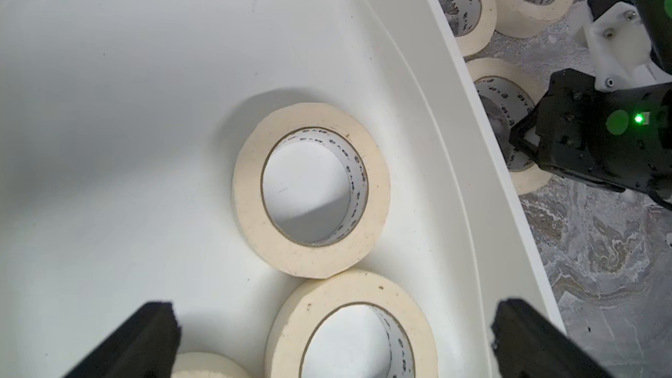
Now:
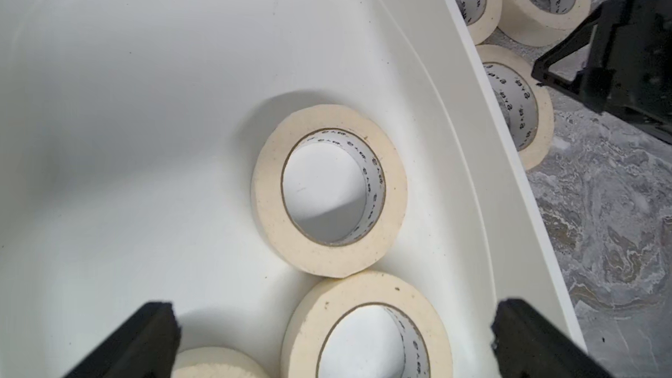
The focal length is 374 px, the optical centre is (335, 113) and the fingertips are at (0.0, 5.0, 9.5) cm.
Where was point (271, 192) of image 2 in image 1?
[251, 194]
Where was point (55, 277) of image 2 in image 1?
[28, 289]
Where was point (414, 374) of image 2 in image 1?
[399, 372]
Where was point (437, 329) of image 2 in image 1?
[422, 326]
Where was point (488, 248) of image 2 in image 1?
[472, 245]
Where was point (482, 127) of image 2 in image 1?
[464, 124]
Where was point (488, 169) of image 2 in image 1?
[471, 166]
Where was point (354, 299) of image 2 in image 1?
[337, 300]
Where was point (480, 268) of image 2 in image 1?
[465, 265]
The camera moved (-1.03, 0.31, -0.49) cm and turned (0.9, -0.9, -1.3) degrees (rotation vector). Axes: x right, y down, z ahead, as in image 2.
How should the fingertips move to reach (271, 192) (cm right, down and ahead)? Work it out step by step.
Same point in image 1: (251, 194)
Lens distortion: small
Without the rotation = (251, 194) rotated by (-0.9, 0.9, 1.3) degrees = (255, 198)
Shift in x = 255 − 271 = -16 px
Pixels from centre = 255 − 335 = -80 px
Depth = (focal length × move right − pixels from centre × move ahead) ÷ shift = (374 × (-1.03) − (-80) × (-0.49)) ÷ (-16) = (-385.22 − 39.2) ÷ (-16) = -424.42 ÷ (-16) = 26.5 cm
Right of the camera ≈ -4.5 cm
Down from the camera ≈ 5.3 cm
Offset = (right, down, depth) − fingertips = (-4.5, 5.3, 26.5) − (0.0, 5.0, 9.5) = (-4.5, 0.3, 17.0) cm
Between the fingers? no
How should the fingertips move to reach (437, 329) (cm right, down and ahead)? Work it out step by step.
Same point in image 1: (422, 326)
Lens distortion: small
Without the rotation = (422, 326) rotated by (-0.9, 0.9, 1.3) degrees = (424, 337)
Shift in x = 424 − 437 = -13 px
Pixels from centre = 424 − 335 = 89 px
Depth = (focal length × move right − pixels from centre × move ahead) ÷ shift = (374 × (-1.03) − 89 × (-0.49)) ÷ (-13) = (-385.22 − (-43.61)) ÷ (-13) = -341.61 ÷ (-13) = 26.3 cm
Right of the camera ≈ 7.2 cm
Down from the camera ≈ 14.3 cm
Offset = (right, down, depth) − fingertips = (7.2, 14.3, 26.3) − (0.0, 5.0, 9.5) = (7.2, 9.3, 16.8) cm
Between the fingers? no
